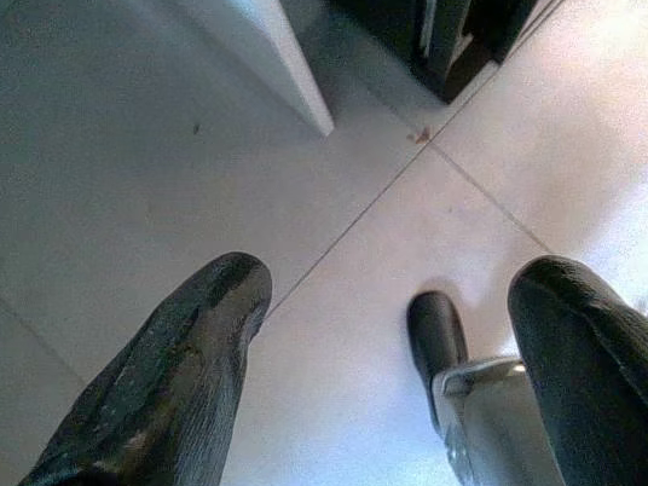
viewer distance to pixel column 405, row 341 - 63 centimeters.
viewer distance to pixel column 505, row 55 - 61 centimeters.
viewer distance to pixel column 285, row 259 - 67 centimeters.
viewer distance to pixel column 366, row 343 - 64 centimeters.
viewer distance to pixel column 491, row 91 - 64 centimeters.
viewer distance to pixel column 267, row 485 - 66 centimeters.
